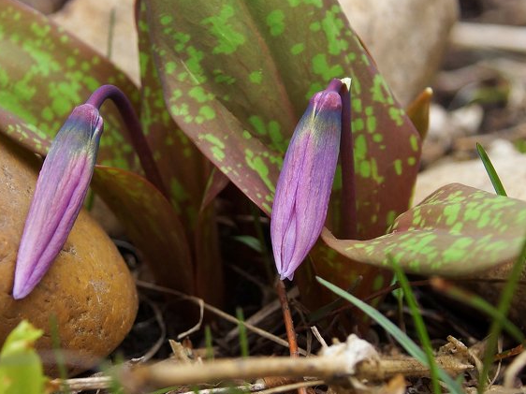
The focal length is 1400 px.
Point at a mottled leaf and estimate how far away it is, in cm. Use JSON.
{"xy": [12, 86], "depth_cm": 25.3}
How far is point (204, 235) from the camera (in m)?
0.256
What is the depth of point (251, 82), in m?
0.239
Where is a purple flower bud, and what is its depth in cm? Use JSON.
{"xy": [56, 197], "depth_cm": 22.5}
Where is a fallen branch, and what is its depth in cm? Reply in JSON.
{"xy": [279, 369], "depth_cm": 19.6}
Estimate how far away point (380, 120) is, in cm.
23.8
